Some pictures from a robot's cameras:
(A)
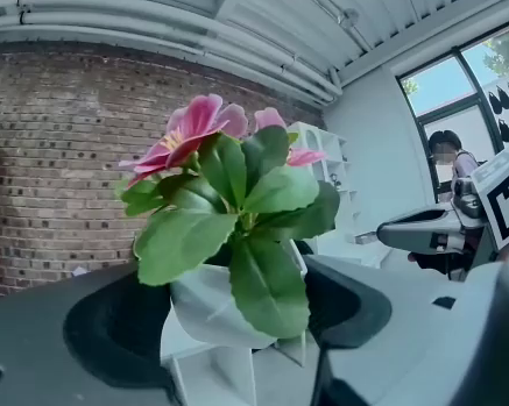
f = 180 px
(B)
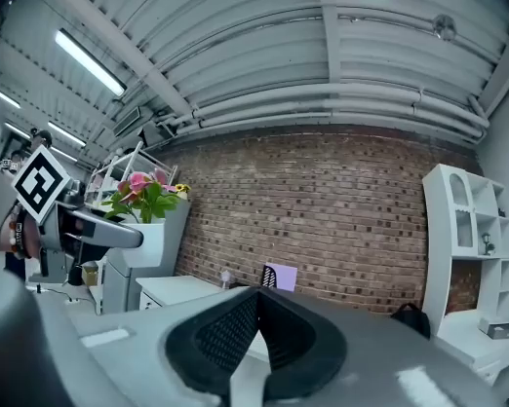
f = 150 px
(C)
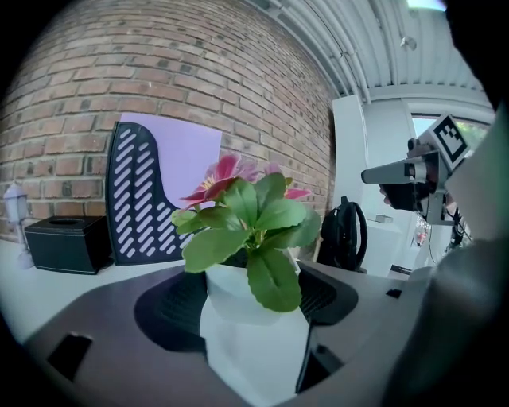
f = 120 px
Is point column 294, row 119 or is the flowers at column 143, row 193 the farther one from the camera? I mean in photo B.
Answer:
point column 294, row 119
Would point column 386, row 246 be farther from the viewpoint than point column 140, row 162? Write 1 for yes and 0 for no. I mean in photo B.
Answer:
0
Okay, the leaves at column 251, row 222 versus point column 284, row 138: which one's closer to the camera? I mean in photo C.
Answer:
the leaves at column 251, row 222
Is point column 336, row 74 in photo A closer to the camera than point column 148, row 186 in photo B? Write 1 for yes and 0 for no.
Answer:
0
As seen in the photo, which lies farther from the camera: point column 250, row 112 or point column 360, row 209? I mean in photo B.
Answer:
point column 250, row 112
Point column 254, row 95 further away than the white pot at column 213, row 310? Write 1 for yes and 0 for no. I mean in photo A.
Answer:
1
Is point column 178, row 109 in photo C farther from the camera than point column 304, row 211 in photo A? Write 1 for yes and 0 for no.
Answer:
1
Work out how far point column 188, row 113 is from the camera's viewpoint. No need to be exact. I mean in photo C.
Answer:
0.3 metres
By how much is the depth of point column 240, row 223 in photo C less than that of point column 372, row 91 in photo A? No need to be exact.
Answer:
1.8 metres
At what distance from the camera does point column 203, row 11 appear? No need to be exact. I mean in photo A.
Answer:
0.9 metres
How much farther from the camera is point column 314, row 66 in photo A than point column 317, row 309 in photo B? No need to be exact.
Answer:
1.9 metres
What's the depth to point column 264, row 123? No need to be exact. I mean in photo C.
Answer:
0.5 metres
